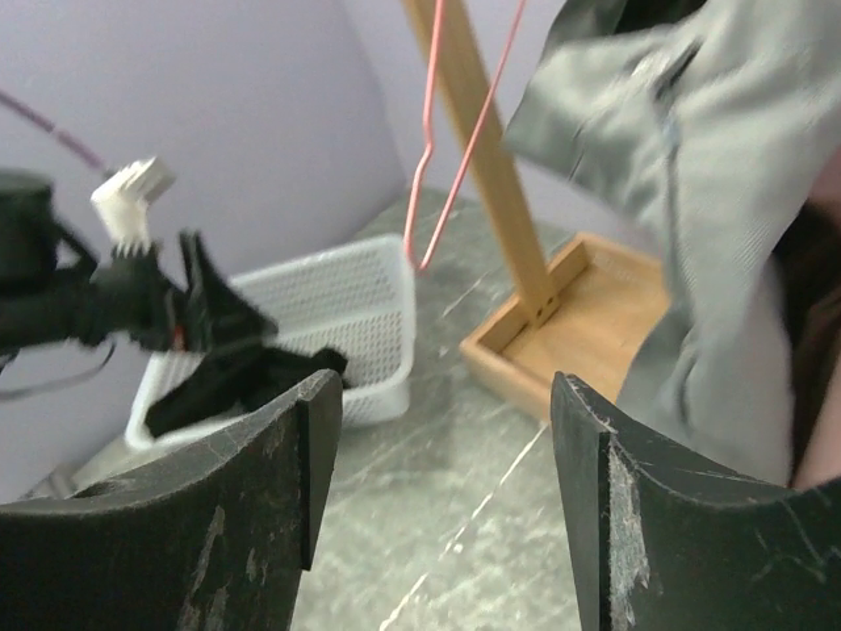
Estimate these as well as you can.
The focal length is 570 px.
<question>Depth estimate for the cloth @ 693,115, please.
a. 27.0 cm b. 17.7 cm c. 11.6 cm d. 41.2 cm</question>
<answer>b</answer>
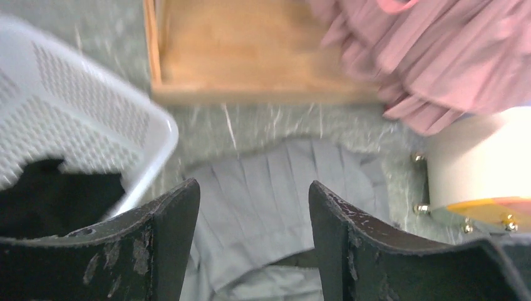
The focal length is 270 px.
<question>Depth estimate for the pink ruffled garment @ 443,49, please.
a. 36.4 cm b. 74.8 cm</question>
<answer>a</answer>
